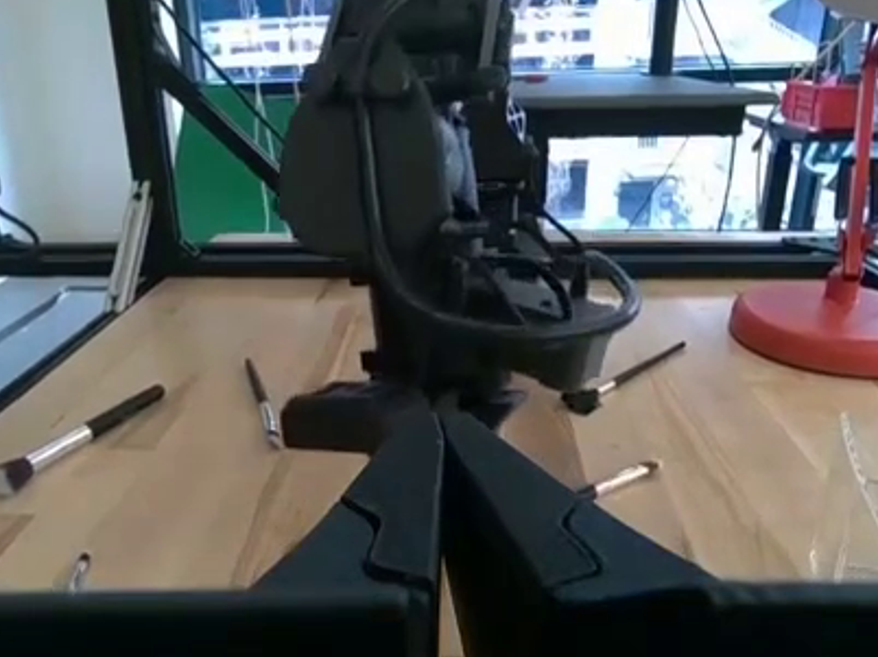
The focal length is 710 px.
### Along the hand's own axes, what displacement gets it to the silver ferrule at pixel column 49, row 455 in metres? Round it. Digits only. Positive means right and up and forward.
-0.22, -0.18, +0.28

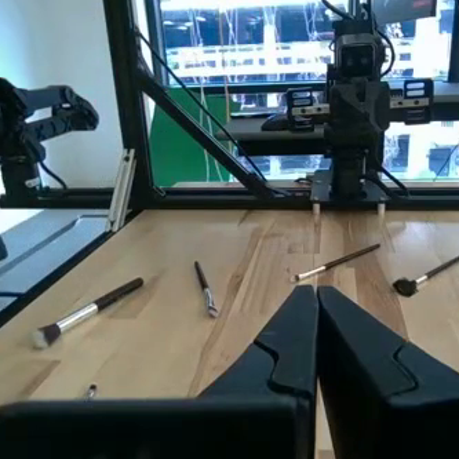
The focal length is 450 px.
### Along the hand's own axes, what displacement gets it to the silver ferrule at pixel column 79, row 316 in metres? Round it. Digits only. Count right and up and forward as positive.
-0.21, -0.19, +0.29

